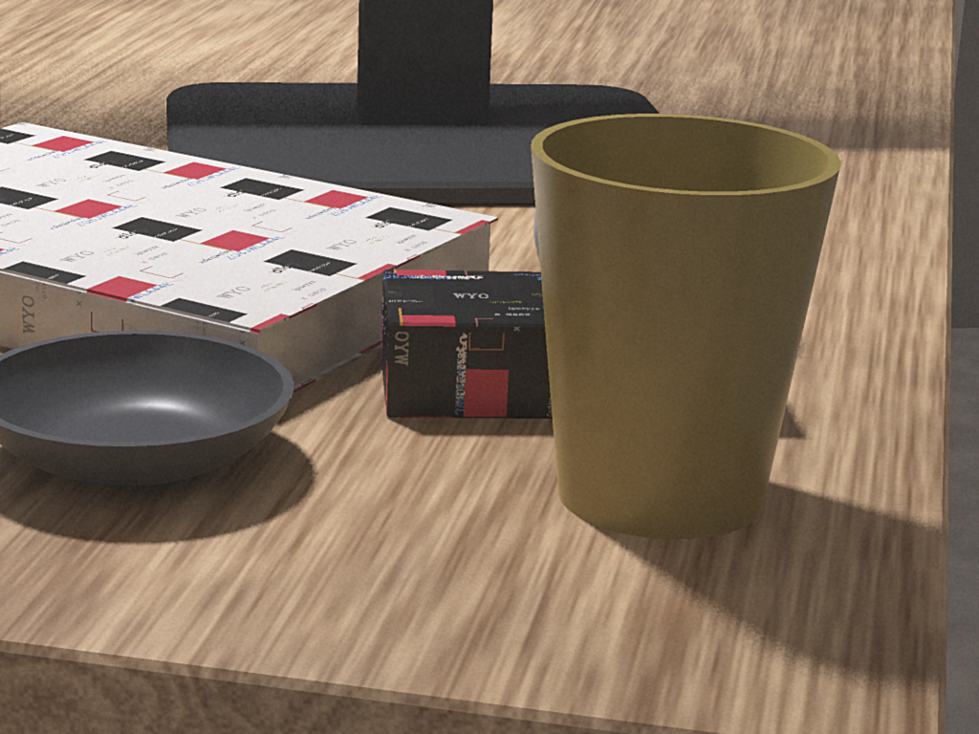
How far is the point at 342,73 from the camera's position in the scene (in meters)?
1.117

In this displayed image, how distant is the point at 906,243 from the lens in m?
0.887

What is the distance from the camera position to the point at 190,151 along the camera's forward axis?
0.933 m

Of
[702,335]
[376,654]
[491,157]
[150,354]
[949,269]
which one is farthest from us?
[491,157]

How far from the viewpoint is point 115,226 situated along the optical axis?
777mm

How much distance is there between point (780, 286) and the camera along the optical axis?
0.594m

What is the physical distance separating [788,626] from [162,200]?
32.8 cm

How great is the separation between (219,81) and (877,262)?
37.0 centimetres

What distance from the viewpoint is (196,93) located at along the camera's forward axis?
3.365ft

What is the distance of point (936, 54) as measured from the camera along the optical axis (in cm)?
121.1

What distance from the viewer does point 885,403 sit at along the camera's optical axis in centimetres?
72.2

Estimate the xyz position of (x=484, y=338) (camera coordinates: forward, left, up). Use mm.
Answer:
(687, 2, 8)

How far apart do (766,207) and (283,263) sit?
21.7 centimetres

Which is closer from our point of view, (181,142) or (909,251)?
(909,251)

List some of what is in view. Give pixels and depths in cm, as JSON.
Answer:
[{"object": "cup", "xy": [674, 311], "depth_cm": 58.8}, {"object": "monitor", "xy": [396, 113], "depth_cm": 98.4}]

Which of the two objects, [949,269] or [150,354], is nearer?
[150,354]

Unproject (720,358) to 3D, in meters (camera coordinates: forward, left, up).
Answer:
(0.595, -0.060, 0.002)

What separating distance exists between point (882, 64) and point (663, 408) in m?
0.627
